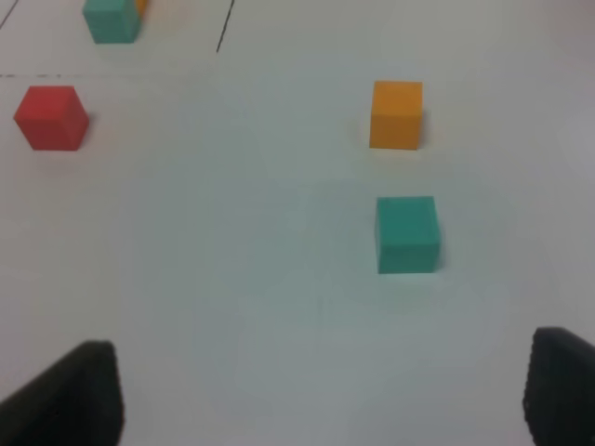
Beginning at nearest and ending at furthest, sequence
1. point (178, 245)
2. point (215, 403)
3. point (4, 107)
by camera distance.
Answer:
point (215, 403)
point (178, 245)
point (4, 107)

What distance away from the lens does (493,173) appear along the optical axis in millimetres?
461

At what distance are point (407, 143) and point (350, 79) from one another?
10.4cm

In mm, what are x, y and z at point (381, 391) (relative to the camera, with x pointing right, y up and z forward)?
(50, -103, 350)

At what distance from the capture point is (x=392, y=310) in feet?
1.26

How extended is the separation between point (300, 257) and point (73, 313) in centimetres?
16.0

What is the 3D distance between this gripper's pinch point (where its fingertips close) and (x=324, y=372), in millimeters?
247

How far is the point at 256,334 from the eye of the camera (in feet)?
1.23

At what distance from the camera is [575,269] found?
0.40m

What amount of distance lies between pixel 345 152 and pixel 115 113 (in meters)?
0.21

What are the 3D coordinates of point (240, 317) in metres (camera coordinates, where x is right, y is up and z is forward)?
(-0.040, -0.063, 0.383)

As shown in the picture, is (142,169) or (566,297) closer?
(566,297)

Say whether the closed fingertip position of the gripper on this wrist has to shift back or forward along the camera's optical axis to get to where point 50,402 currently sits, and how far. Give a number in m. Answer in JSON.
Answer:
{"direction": "back", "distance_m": 0.029}

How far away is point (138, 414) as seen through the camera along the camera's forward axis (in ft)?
1.12

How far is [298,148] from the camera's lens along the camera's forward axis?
0.48 meters

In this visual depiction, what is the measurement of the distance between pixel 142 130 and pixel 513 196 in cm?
31.4

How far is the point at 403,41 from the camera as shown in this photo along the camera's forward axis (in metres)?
0.57

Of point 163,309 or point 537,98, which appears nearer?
point 163,309

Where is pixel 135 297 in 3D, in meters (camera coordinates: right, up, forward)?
(-0.113, -0.051, 0.393)

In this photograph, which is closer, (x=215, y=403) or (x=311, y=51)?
(x=215, y=403)

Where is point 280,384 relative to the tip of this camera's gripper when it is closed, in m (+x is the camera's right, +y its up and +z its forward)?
(-0.014, -0.070, 0.234)

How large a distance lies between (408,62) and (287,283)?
27.5 centimetres

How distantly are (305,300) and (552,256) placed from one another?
0.594 ft

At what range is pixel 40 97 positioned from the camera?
47.0 centimetres

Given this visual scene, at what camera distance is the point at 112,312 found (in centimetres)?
38.6

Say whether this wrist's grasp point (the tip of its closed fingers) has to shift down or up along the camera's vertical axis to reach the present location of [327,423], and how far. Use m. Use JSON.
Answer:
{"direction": "down", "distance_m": 0.089}

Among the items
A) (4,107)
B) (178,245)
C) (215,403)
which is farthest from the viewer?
(4,107)
